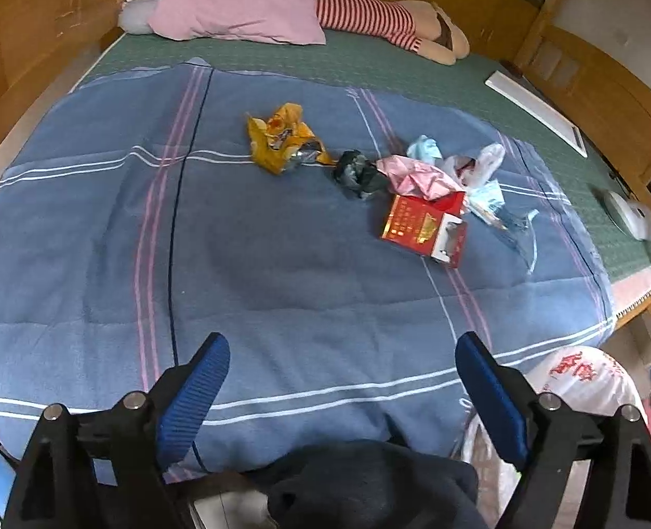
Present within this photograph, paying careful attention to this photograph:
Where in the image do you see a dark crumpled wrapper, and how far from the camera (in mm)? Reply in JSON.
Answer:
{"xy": [359, 174], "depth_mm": 379}

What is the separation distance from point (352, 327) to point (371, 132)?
0.360 metres

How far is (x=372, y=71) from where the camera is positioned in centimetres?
71.5

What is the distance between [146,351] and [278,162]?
251 millimetres

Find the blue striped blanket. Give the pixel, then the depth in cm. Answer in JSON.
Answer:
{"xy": [276, 270], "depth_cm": 31.9}

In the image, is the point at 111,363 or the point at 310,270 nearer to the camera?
the point at 111,363

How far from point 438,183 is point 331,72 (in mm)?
450

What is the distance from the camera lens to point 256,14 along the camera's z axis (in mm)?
633

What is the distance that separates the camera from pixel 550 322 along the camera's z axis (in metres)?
0.371

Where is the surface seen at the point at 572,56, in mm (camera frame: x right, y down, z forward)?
(1264, -1066, 1003)

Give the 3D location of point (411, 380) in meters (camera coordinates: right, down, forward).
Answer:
(0.083, 0.114, 0.290)

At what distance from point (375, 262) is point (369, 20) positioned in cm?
99.1

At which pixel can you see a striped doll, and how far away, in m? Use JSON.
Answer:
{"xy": [380, 18], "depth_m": 0.871}

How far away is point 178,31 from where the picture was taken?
1.939 ft

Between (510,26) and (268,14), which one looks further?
(510,26)

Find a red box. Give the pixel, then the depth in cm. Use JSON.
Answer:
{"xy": [424, 229], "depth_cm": 35.5}

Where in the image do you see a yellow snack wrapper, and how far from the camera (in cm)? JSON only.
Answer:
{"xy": [281, 138], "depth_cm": 37.8}

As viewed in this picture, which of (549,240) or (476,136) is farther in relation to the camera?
(476,136)

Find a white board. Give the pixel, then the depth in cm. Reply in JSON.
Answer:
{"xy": [536, 112], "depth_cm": 95.2}

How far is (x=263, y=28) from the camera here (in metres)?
0.652

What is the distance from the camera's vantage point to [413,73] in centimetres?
78.8

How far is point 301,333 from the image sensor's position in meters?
0.286

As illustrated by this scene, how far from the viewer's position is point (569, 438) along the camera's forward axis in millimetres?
50
